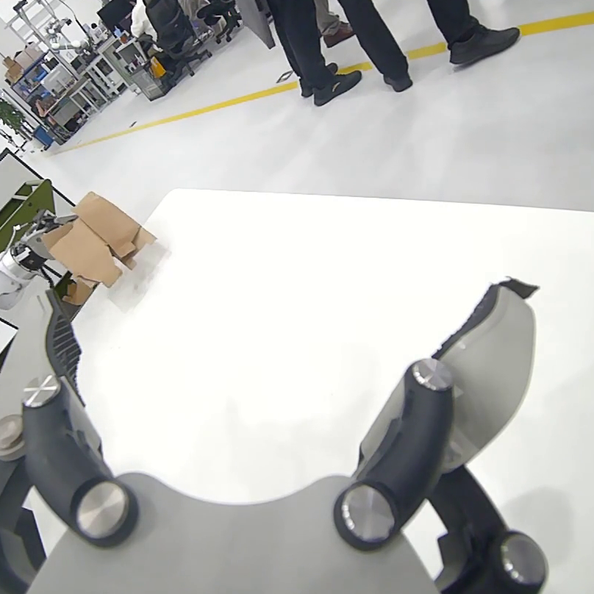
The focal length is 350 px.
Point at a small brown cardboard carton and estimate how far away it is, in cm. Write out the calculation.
Position in the image: (103, 234)
Opposite edges: (69, 269), (127, 214)
Size in the image = sqrt((127 - 69)^2 + (269 - 214)^2) = 80 px
Physical size: about 14.6 cm
Distance = focal length * physical size / size in the image = 350 * 14.6 / 80 = 63.9 cm
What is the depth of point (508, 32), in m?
1.353
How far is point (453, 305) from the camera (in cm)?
31.3
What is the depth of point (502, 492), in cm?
22.1
